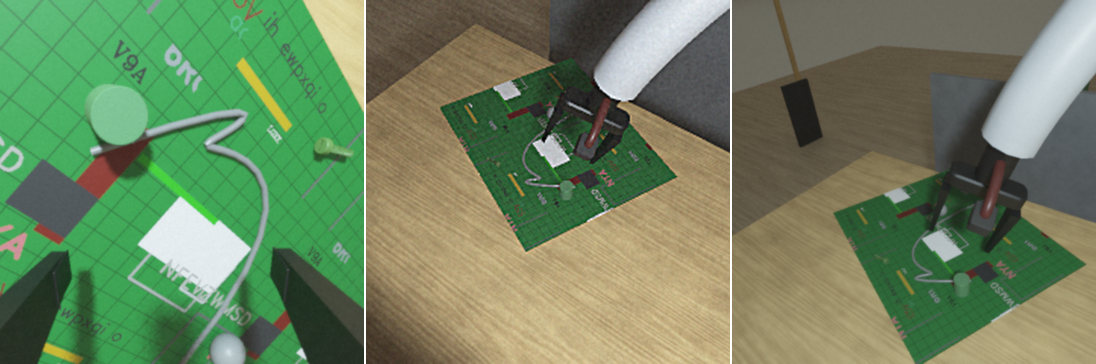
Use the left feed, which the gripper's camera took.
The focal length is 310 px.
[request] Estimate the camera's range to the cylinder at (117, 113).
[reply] It's roughly 13.3 centimetres from the lens.
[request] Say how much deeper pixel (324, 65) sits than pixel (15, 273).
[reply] Pixel (324, 65) is 3.4 centimetres farther back.
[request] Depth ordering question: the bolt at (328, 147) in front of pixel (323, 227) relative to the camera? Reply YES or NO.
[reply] YES.
